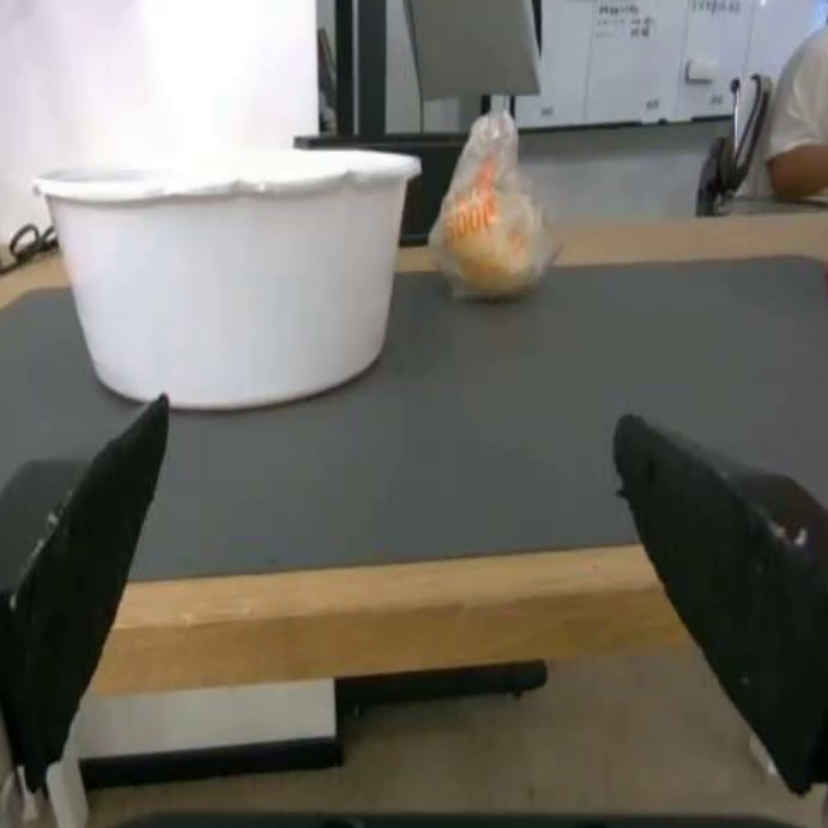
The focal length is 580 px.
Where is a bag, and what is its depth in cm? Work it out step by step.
Pixel: (490, 241)
Edge pixels: (431, 230), (529, 194)
Apparent size = sqrt((529 - 431)**2 + (230 - 194)**2) = 104 px
Real size ~ 7.8 cm
Depth = focal length * real size / apparent size = 580 * 7.8 / 104 = 43.5 cm
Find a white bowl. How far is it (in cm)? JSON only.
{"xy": [231, 277], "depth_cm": 28.9}
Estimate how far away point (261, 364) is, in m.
0.313
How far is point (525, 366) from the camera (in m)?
0.375
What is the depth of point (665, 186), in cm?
300.2
